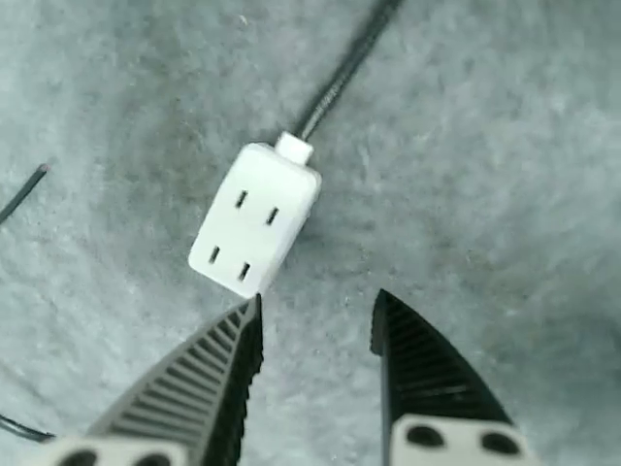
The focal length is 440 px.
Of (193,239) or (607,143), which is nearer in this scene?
(607,143)

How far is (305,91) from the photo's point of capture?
0.511ft

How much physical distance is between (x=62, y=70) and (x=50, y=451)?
0.515 ft

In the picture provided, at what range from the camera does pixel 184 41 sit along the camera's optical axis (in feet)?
0.528

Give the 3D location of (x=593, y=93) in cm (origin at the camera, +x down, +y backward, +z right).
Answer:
(-4.3, -13.5, 8.8)

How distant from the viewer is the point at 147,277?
0.648ft

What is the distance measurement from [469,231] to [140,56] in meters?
0.139

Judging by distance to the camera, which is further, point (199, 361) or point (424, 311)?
point (424, 311)

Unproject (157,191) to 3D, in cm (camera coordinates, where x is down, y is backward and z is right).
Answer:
(-1.7, -18.2, -6.3)

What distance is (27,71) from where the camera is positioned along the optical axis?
7.13 inches

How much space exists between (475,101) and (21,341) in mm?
246

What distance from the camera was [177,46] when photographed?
162mm

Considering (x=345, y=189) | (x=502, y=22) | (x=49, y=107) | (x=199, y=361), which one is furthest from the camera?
(x=49, y=107)

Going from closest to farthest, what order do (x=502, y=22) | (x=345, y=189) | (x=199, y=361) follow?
(x=199, y=361) → (x=502, y=22) → (x=345, y=189)

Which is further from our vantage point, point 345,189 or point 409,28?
point 345,189

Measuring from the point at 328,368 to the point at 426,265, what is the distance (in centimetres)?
6.4

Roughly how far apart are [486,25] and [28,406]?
0.955ft

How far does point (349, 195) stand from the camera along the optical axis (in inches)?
6.43

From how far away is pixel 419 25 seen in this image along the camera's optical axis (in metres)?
0.141

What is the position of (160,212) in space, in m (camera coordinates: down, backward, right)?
(-0.009, -0.185, -0.063)

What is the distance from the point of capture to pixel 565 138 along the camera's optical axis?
0.140 meters

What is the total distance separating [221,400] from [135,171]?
125 mm

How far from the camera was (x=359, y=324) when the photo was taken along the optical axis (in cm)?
17.9
